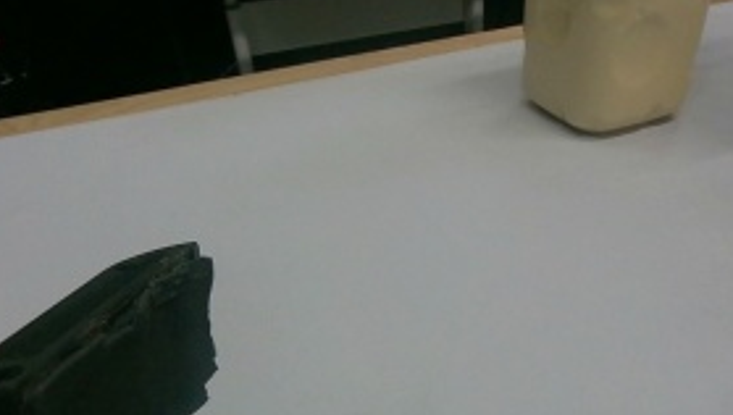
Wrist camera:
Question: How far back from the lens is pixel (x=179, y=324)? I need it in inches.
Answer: 3.3 in

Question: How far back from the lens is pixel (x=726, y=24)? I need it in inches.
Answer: 19.1 in

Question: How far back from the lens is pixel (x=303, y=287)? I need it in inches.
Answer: 9.4 in

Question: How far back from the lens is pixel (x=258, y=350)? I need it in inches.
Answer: 8.3 in

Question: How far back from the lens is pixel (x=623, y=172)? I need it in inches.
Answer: 11.5 in

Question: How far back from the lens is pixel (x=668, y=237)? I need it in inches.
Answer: 9.5 in

